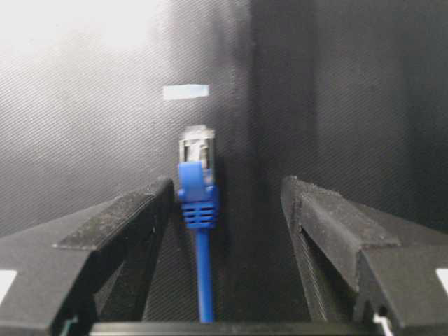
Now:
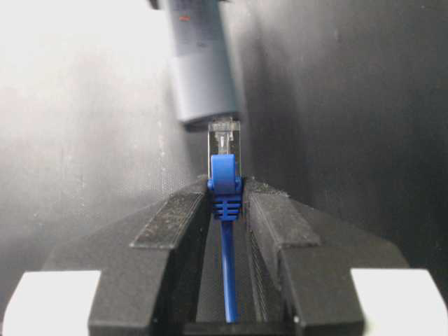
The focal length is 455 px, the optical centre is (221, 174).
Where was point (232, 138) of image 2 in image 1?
moved
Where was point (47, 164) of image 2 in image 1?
out of view
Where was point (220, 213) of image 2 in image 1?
moved
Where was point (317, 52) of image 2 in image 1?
out of view
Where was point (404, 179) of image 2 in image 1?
out of view
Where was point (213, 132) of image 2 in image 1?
moved
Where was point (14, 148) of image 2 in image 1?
out of view
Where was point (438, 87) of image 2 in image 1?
out of view
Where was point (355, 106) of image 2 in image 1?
out of view
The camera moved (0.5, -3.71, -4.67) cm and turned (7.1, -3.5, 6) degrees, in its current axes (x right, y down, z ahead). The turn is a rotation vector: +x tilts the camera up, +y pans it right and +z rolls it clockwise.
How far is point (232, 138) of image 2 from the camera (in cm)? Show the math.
Same point in image 1: it moved, so can't triangulate
Estimated depth ≈ 15.6 cm
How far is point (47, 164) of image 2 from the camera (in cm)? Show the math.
Same point in image 1: out of view, so can't triangulate
Estimated depth ≈ 20.6 cm
